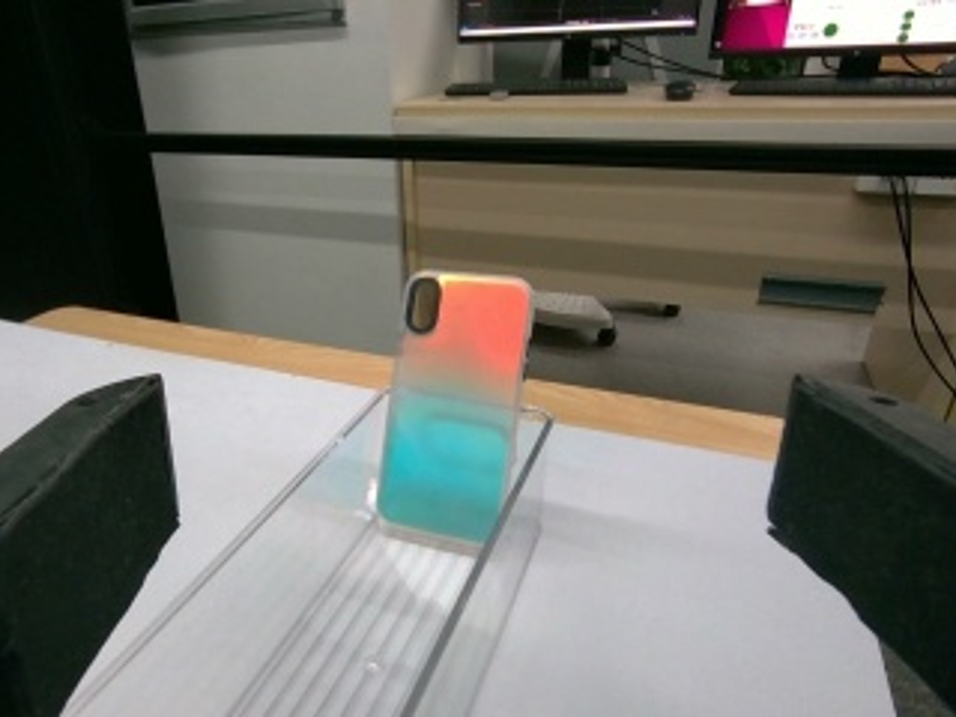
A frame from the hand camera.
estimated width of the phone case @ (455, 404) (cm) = 7.0
